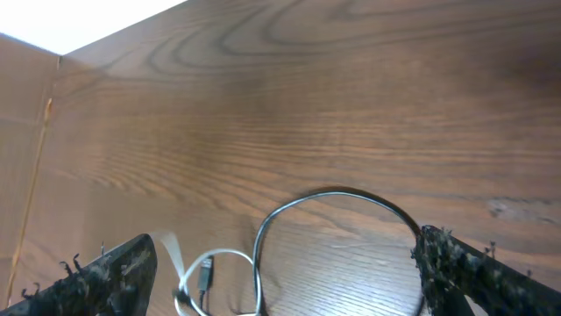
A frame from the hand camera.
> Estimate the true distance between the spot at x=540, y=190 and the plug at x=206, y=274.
It's about 14.2in.
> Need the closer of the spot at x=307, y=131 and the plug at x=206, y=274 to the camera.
The spot at x=307, y=131 is nearer.
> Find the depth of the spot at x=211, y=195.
Close to 15.6in.
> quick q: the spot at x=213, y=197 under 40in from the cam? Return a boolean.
True
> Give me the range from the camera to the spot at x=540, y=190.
It's roughly 8.1in from the lens.
